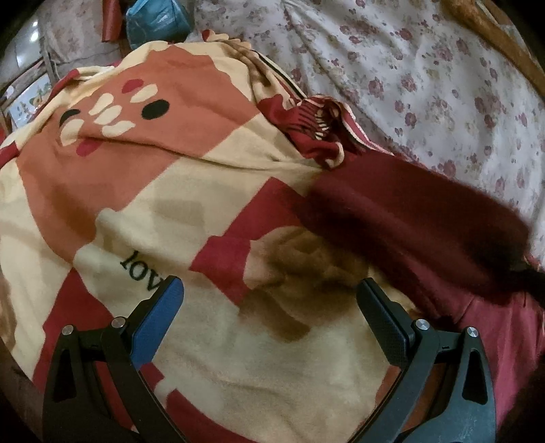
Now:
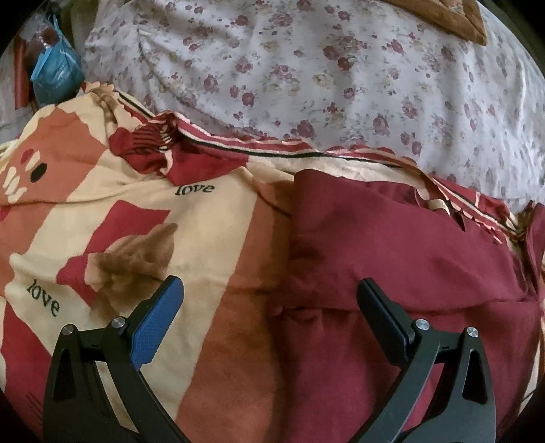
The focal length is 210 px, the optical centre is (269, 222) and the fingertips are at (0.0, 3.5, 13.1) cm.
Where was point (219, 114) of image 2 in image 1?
[381, 122]
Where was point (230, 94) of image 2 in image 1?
[394, 107]
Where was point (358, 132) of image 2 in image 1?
[484, 187]
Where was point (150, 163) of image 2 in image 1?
[315, 148]
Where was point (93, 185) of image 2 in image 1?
[237, 148]
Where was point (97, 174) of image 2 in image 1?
[243, 137]
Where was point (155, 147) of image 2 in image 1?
[314, 130]
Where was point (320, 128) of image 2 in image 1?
[460, 172]
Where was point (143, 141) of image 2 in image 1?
[306, 120]
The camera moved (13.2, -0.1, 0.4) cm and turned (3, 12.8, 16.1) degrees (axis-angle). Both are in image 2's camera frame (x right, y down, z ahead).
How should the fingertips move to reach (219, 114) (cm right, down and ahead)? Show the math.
Match in image 1: (381, 122)
Lens distortion: too large to triangulate
Depth by eye ~ 27.8 cm
Right of the camera ~ -7.6 cm
Down from the camera ~ -16.2 cm
From the fingertips = (right, down, depth) - fingertips = (-7.6, -16.2, 27.8) - (0.0, 3.5, 13.1) = (-7.6, -19.7, 14.7) cm
Between the fingers? no
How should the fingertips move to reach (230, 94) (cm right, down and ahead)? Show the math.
Match in image 1: (394, 107)
Lens distortion: too large to triangulate
Depth by eye ~ 26.7 cm
Right of the camera ~ -5.9 cm
Down from the camera ~ -19.0 cm
From the fingertips = (right, down, depth) - fingertips = (-5.9, -19.0, 26.7) - (0.0, 3.5, 13.1) = (-5.9, -22.5, 13.6) cm
Between the fingers? no
